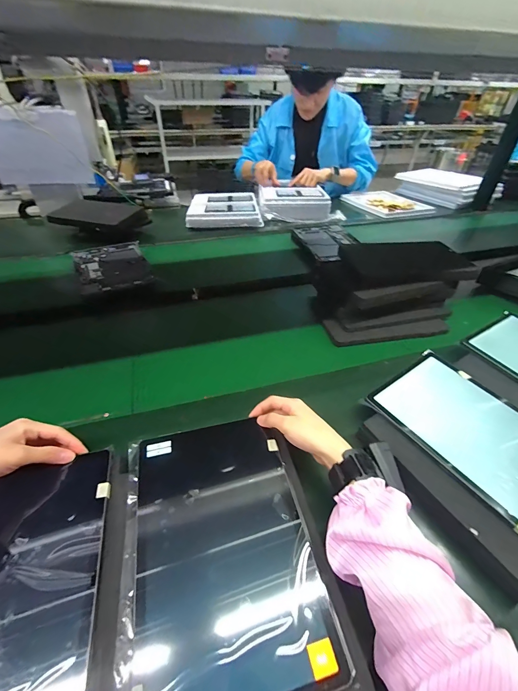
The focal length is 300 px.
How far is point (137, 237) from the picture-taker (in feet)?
2.940

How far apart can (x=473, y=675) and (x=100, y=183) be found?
1474 millimetres

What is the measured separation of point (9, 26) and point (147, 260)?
0.561 m

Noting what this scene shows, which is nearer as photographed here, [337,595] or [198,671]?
[198,671]

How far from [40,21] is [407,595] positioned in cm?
124.0

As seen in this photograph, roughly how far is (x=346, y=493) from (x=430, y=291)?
0.460 meters

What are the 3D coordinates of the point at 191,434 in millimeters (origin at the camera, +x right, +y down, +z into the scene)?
(-87, 116, 394)

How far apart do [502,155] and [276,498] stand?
4.397ft

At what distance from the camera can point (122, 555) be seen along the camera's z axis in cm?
29.9

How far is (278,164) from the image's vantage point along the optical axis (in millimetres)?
1324

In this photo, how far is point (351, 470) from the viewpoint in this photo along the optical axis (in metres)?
0.310

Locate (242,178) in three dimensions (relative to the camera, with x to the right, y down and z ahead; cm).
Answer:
(-7.4, -75.5, 137.1)

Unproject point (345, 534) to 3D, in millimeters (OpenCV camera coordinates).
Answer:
(78, 169, 272)

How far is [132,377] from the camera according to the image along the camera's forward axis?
509mm

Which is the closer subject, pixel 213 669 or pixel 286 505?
pixel 213 669

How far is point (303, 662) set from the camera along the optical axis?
0.815 feet

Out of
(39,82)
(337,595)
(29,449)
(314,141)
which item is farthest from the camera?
(314,141)

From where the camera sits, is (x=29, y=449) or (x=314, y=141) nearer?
(x=29, y=449)

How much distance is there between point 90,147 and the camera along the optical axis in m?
1.053

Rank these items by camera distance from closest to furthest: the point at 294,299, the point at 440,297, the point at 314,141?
the point at 440,297 → the point at 294,299 → the point at 314,141

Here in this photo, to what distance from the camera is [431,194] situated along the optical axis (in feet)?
4.024

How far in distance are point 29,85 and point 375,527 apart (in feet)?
4.644

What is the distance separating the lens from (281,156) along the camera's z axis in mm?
1305
